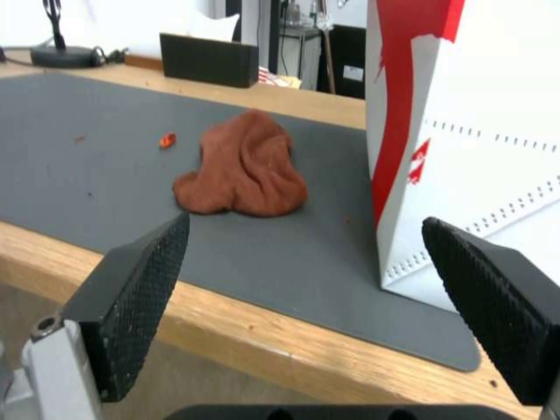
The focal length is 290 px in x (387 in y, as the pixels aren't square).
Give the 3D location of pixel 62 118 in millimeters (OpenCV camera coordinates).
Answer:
(-336, -107, 431)

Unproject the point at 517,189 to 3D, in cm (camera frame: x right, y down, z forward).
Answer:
(14.2, -1.0, 16.9)

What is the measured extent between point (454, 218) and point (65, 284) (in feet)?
0.887

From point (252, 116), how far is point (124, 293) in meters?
0.314

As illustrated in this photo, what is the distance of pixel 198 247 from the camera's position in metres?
0.237

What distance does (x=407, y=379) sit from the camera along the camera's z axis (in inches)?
6.55

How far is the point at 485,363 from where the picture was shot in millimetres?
178

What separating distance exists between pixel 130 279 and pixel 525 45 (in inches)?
7.95

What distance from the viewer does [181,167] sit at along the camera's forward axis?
1.118ft

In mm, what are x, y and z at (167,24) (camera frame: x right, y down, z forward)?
(-297, -365, 734)

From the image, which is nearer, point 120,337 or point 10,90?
point 120,337

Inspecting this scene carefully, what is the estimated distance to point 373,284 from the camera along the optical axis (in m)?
0.220

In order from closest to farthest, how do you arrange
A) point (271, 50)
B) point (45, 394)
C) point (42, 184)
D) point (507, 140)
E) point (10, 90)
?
point (45, 394) → point (507, 140) → point (42, 184) → point (10, 90) → point (271, 50)

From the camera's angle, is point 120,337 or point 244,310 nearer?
point 120,337

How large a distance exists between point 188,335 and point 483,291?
16.5cm

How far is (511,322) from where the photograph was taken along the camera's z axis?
0.259 ft

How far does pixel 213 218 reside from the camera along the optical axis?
26.8cm

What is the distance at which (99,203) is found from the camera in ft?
0.886

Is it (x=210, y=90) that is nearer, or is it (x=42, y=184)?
(x=42, y=184)

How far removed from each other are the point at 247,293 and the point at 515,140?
0.180 m

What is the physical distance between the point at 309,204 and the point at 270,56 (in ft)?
4.033

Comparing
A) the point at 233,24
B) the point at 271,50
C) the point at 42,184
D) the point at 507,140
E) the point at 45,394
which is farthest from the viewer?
the point at 271,50

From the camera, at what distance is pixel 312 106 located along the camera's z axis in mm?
616
